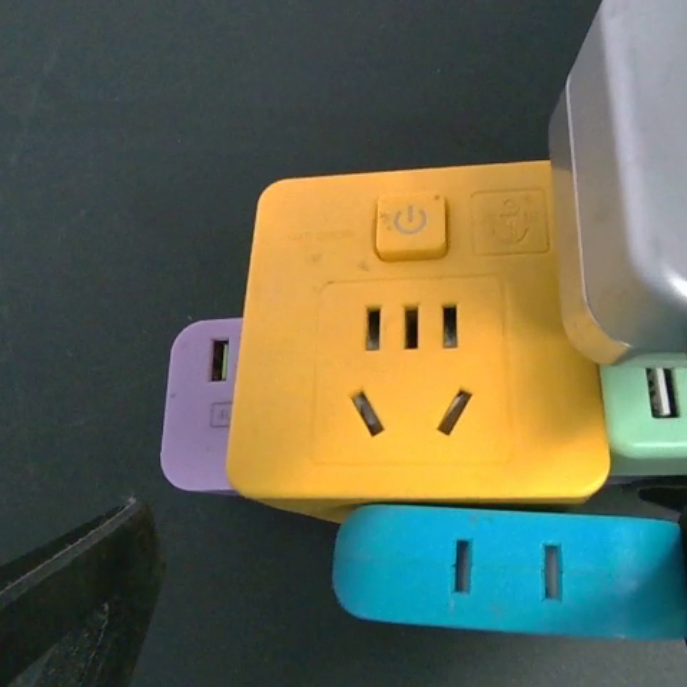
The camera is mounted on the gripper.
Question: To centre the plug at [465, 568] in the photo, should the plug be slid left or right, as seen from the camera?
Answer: left

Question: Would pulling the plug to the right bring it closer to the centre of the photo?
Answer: no

